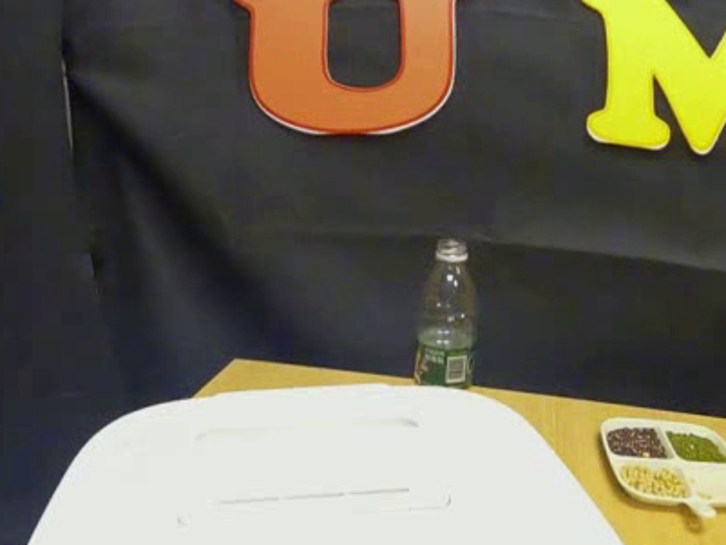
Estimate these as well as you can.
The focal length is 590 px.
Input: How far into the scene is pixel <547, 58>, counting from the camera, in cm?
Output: 68.1cm
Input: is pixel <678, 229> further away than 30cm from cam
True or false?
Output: true
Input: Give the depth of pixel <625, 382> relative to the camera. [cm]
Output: 73.4cm
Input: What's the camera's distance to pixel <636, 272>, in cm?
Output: 70.7cm
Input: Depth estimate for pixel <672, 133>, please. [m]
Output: 0.672m
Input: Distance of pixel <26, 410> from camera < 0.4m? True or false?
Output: false
